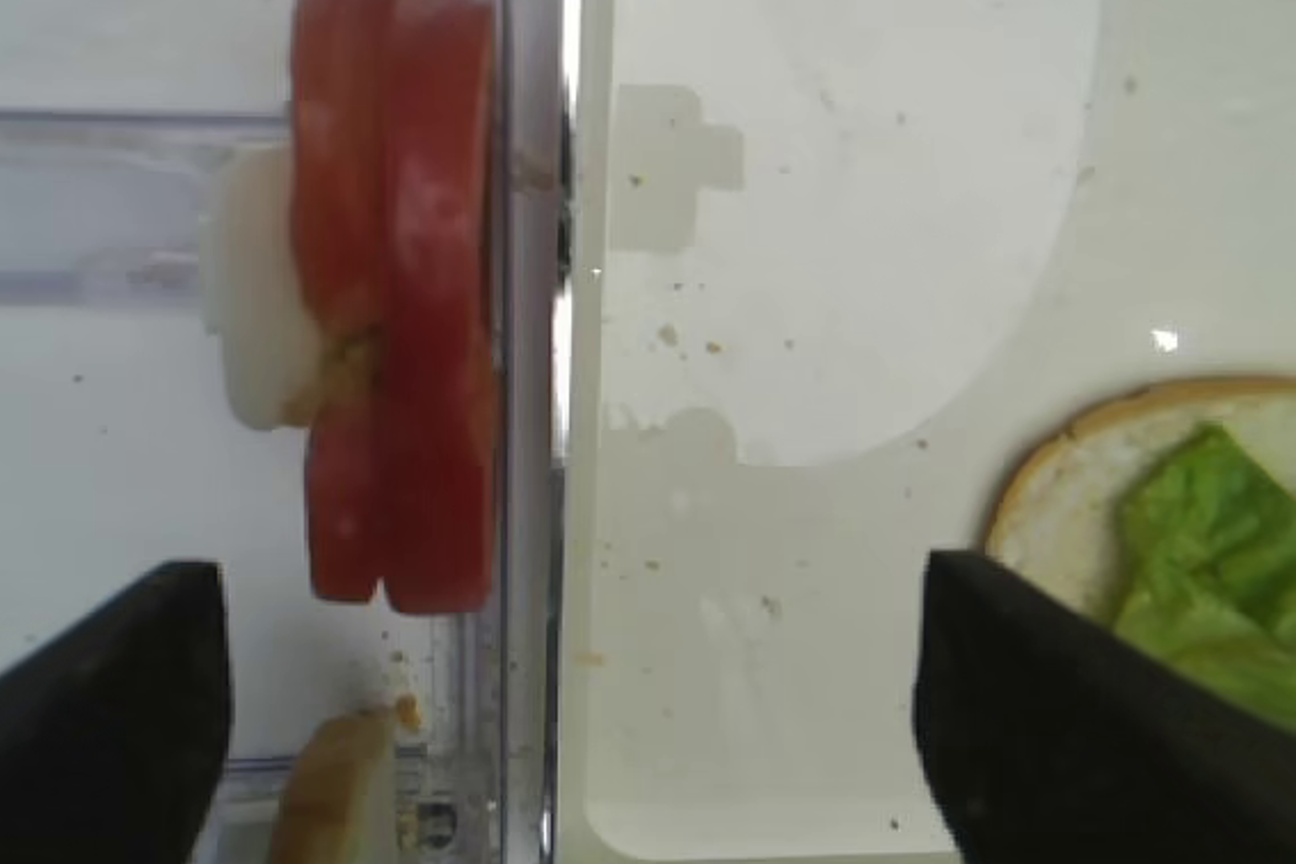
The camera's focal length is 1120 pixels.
Question: Please work out how wide the glossy red tomato slice at 344,522 is. Measure in inches.
Answer: 0.4 inches

Question: So how far away from us is the glossy red tomato slice at 344,522 in this picture? Measure in inches.
Answer: 6.3 inches

